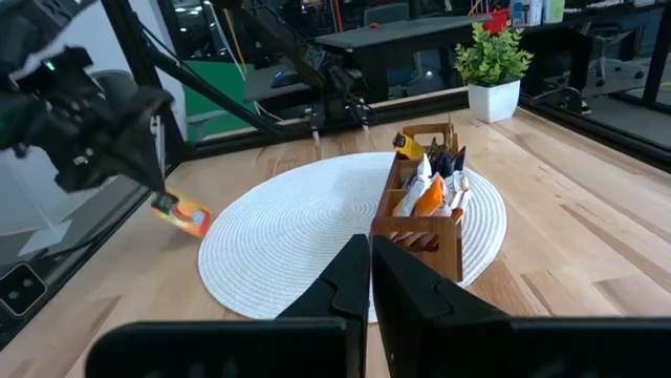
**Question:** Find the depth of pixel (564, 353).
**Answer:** ~1.4 in

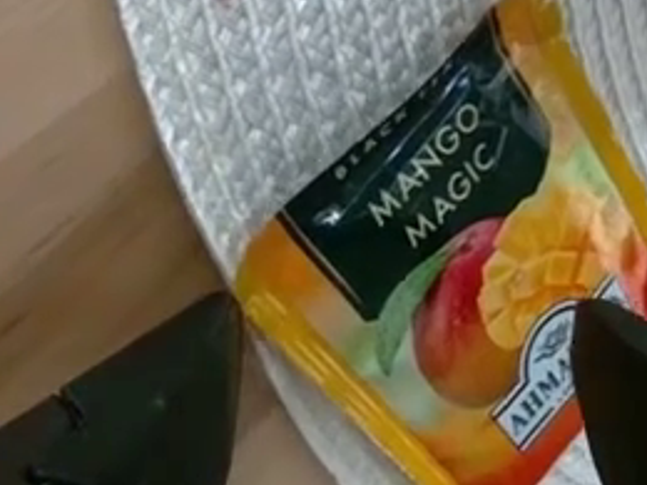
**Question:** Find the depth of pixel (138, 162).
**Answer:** ~4.3 in

